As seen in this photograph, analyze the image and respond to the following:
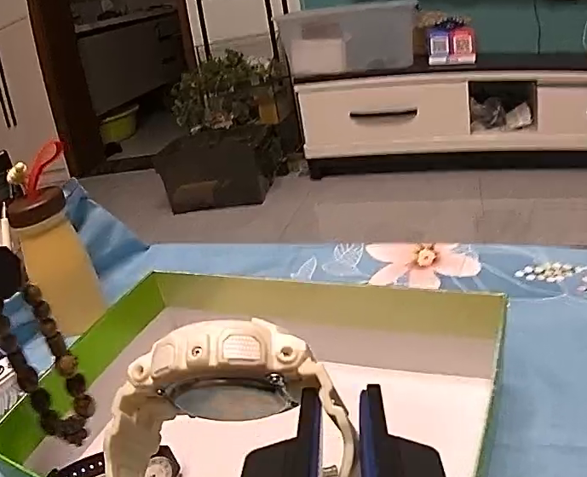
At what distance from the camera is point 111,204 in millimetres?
2227

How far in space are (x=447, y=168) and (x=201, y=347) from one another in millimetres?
1875

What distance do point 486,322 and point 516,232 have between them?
47.48 inches

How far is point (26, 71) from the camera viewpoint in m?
2.464

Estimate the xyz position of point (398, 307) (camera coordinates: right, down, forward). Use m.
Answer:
(0.068, 0.044, 0.335)

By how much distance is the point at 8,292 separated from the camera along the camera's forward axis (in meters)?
0.168

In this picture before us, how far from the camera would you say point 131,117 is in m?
3.259

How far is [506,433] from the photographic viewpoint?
291 millimetres

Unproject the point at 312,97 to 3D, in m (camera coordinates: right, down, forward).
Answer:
(0.060, -0.497, 1.806)

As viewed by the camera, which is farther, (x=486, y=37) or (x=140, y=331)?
(x=486, y=37)

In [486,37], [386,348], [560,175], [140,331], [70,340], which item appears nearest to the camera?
[386,348]

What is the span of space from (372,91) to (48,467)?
5.362ft

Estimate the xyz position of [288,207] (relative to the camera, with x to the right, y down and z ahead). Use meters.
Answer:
(-0.018, -0.107, 1.811)

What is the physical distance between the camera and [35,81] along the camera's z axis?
2.474 meters

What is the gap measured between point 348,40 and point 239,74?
18.23 inches

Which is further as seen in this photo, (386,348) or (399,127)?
(399,127)

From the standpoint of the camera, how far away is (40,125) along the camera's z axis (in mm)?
2600

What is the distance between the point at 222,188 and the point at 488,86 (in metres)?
1.028

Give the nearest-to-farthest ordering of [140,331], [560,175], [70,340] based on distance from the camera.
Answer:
[140,331] → [70,340] → [560,175]

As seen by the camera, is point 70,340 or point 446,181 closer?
point 70,340

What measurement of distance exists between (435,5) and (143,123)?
2259 mm

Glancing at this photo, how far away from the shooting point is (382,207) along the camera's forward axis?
168.7 cm

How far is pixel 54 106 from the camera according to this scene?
8.300ft
